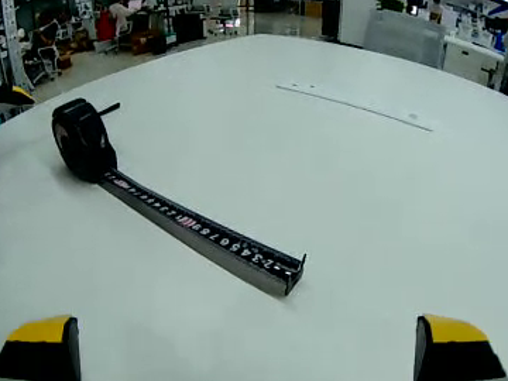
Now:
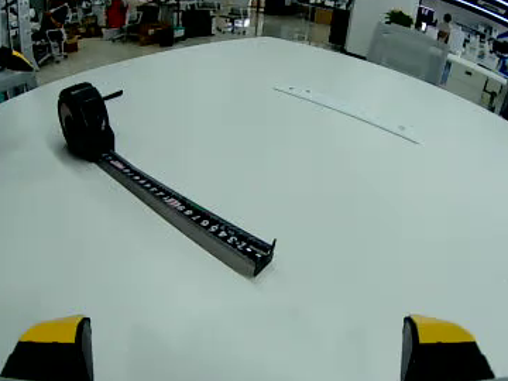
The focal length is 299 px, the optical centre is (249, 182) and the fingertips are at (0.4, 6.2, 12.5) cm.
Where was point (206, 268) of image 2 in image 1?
[229, 289]
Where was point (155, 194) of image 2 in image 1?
[167, 213]
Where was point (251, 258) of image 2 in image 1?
[281, 277]
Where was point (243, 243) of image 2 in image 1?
[269, 261]
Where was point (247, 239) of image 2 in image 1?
[274, 256]
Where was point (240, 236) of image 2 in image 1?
[265, 253]
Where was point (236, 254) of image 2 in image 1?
[263, 274]
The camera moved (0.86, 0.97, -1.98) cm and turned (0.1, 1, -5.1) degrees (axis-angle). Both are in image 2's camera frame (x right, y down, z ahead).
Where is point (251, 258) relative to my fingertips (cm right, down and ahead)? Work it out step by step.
Same point in image 1: (281, 277)
Lens distortion: too large to triangulate
Depth by eye ≈ 21.3 cm
Right of the camera ≈ 0.2 cm
Down from the camera ≈ 5.6 cm
From the fingertips = (right, down, depth) - fingertips = (0.2, 5.6, 21.3) - (0.4, 6.2, 12.5) = (-0.2, -0.6, 8.8) cm
Between the fingers? no
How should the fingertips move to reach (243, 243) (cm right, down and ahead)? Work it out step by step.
Same point in image 1: (269, 261)
Lens distortion: small
With the camera's turn undone = (269, 261) rotated by (-0.1, -1, 5.1) degrees = (257, 263)
Parallax in y = 263 - 243 = 20 px
Pixels from centre = 263 - 182 = 81 px
Depth = (focal length * move down - pixels from centre * move ahead) / parallax = (299 * 0.97 - 81 * (-1.98)) / 20 = (290.03 - (-160.38)) / 20 = 450.41 / 20 = 22.5 cm
Right of the camera = (x - centre x) * depth / focal length = (243 - 249) * 22.5 / 299 = -0.5 cm
Down from the camera = (y - centre y) * depth / focal length = (243 - 182) * 22.5 / 299 = 4.6 cm
From the fingertips = (right, down, depth) - fingertips = (-0.5, 4.6, 22.5) - (0.4, 6.2, 12.5) = (-0.9, -1.6, 10.0) cm
Between the fingers? no
